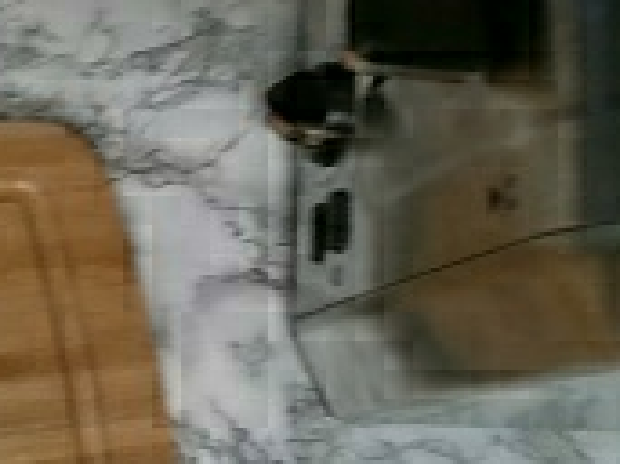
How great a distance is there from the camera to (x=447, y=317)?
0.772 ft

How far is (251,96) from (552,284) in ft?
0.552

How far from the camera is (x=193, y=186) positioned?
1.112 ft

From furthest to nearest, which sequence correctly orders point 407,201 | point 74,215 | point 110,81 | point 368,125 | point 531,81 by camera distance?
point 110,81, point 74,215, point 368,125, point 407,201, point 531,81

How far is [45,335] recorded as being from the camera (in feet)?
0.984

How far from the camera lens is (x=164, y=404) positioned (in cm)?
30.8

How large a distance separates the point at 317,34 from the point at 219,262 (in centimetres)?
7.9

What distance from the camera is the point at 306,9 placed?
1.183ft

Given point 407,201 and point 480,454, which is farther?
point 480,454

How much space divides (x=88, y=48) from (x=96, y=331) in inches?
3.53

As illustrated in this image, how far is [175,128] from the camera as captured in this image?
1.116ft

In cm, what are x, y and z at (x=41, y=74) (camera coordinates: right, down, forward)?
(-8.1, -4.7, 33.0)

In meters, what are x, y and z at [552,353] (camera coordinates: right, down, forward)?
(0.044, 0.022, 0.210)

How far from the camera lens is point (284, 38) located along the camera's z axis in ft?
1.172

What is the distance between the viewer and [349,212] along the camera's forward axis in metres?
0.280

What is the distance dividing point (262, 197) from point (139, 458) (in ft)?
0.292

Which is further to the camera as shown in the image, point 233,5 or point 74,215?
point 233,5

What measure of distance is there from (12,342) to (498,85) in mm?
154

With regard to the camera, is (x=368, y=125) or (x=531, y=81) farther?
(x=368, y=125)

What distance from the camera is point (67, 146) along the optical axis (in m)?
0.311

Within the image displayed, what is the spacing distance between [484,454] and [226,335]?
8.8 cm

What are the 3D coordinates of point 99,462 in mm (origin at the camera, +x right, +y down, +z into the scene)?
(-56, 61, 299)

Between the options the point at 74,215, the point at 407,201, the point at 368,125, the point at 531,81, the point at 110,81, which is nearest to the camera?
the point at 531,81
